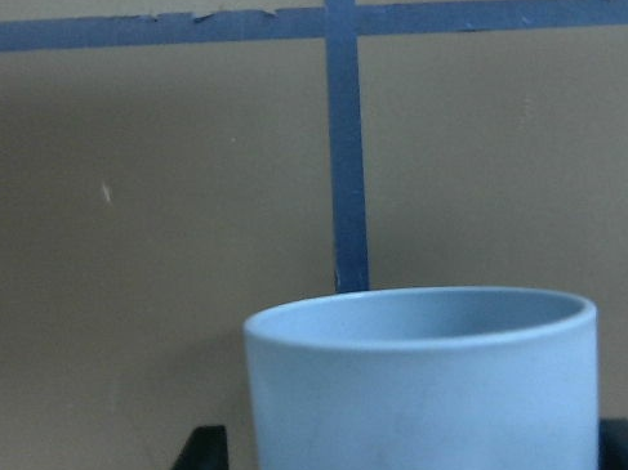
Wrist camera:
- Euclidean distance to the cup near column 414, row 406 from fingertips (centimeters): 4.3
